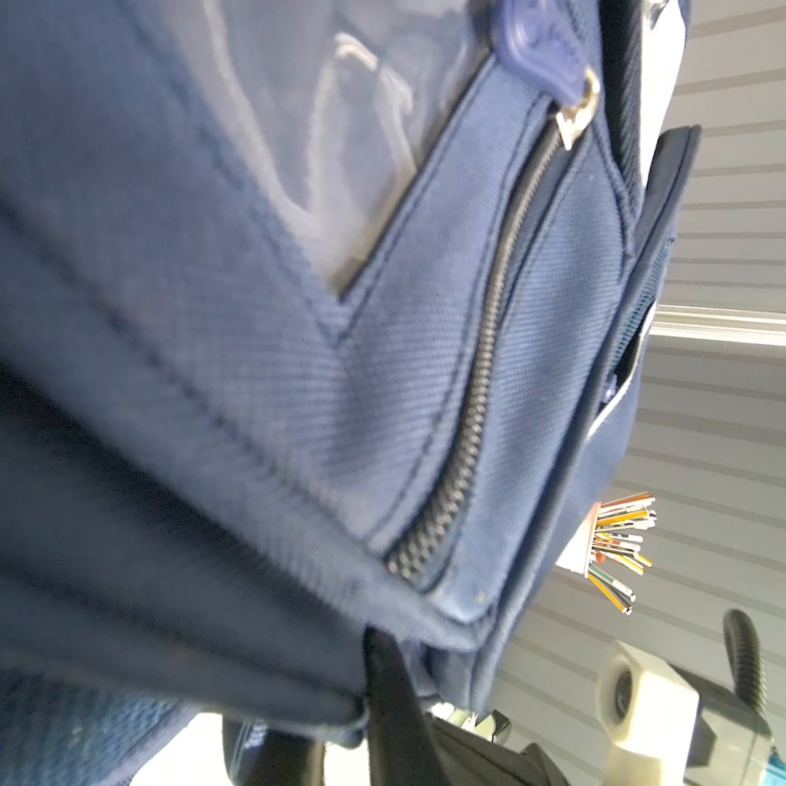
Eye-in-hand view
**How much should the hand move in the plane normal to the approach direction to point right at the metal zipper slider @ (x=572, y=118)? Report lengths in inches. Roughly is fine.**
It's 2 inches to the right and 4 inches up in the gripper's frame.

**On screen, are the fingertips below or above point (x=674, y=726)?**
The fingertips appear above point (x=674, y=726) in the picture.

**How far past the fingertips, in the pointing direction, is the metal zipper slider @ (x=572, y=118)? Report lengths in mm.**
58 millimetres or so.

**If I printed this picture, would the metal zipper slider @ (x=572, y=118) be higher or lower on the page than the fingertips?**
The metal zipper slider @ (x=572, y=118) is higher in the picture.

